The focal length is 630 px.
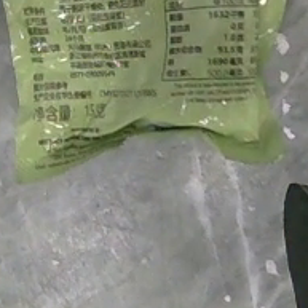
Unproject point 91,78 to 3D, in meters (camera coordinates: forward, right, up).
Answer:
(0.190, -0.019, 0.023)

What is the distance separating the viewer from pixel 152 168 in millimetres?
210

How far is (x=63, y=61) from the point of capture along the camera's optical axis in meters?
0.189

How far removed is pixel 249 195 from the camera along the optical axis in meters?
0.217

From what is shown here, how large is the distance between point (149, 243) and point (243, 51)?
0.257 feet

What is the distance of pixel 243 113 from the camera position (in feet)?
0.613

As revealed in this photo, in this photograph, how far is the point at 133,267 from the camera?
225mm

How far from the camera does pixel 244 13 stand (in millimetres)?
179

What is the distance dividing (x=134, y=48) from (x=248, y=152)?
0.046 metres

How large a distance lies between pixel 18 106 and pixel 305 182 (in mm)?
100

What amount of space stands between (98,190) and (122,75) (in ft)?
0.145

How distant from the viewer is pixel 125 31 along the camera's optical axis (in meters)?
0.183

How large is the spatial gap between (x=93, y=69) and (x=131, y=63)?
0.012 meters

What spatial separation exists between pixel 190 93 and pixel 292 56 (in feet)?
0.129

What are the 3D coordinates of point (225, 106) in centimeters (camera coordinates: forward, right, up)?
(18.5, 2.1, 1.4)

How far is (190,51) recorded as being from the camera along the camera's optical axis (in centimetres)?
18.1

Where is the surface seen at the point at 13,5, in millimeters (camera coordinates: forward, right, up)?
(182, -41, 44)

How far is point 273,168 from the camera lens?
21.4cm
